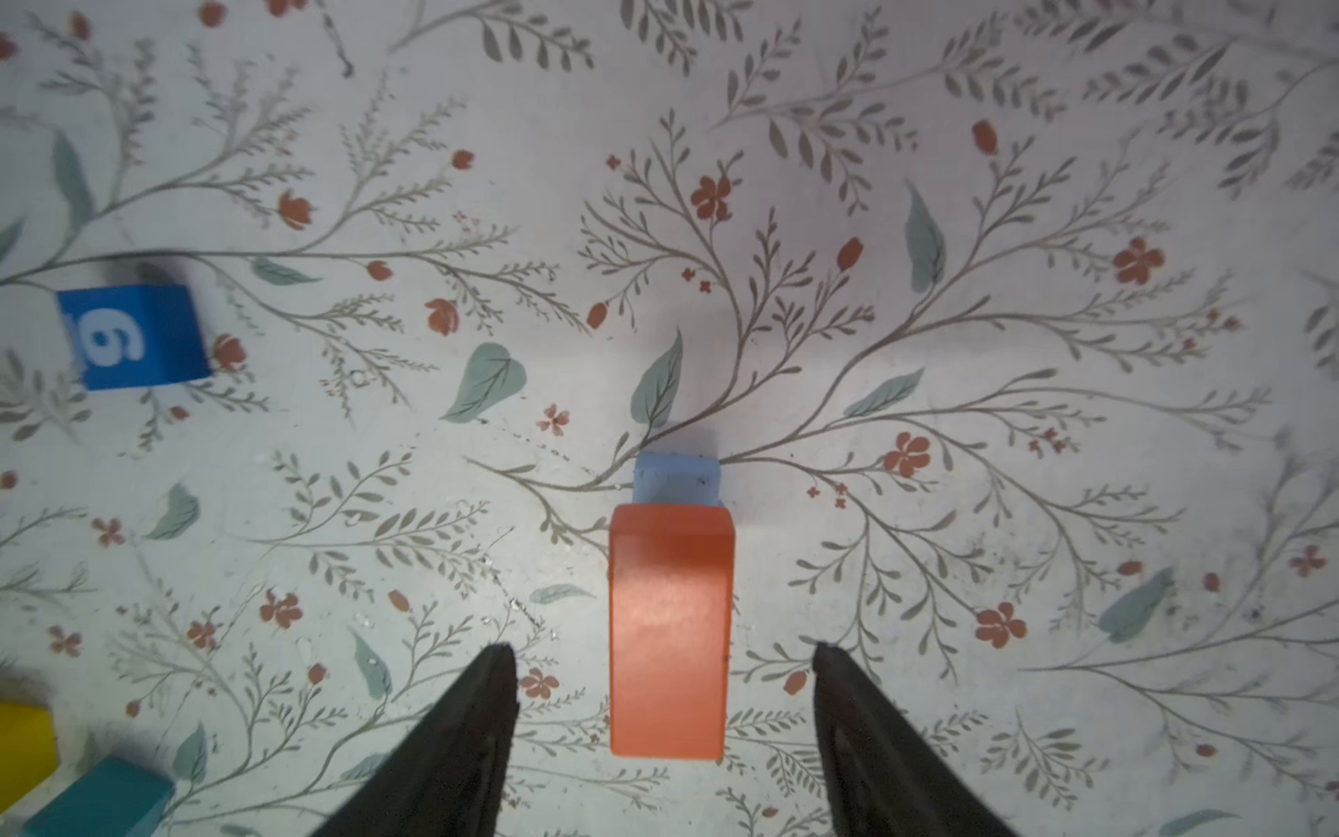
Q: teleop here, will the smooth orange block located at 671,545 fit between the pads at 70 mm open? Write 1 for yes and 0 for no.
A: 1
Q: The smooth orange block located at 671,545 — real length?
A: roughly 61 mm
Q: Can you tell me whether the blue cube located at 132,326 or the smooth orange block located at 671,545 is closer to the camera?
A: the smooth orange block
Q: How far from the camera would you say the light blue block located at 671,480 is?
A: roughly 153 mm
